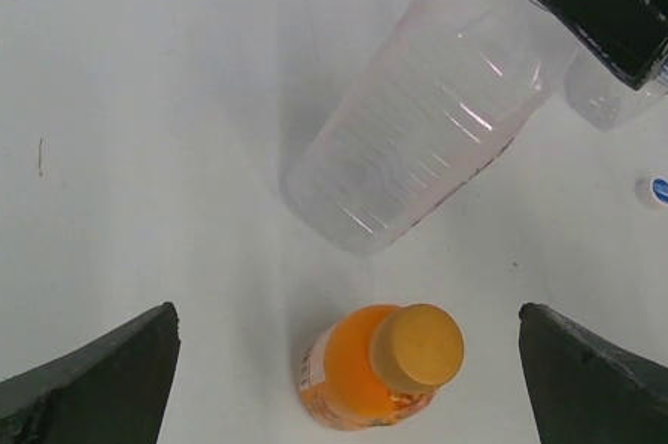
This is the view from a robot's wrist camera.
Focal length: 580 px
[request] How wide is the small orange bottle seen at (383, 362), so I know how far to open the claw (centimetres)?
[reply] 6
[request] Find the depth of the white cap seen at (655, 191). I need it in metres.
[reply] 0.52
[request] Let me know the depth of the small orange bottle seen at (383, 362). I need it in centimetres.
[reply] 27
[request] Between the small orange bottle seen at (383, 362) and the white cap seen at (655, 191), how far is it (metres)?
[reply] 0.38
